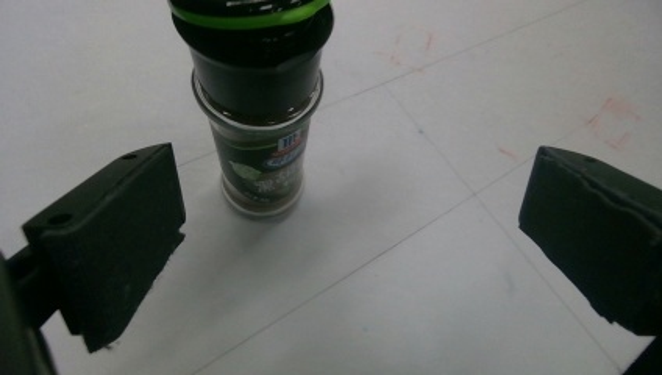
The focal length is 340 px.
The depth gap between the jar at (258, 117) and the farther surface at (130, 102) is 8.8 centimetres.
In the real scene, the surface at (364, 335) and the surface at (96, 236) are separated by 12.4 centimetres, point to point.
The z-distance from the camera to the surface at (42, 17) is 20.8 centimetres.
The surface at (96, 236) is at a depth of 5.8 centimetres.
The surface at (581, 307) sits 17.4 centimetres from the camera.
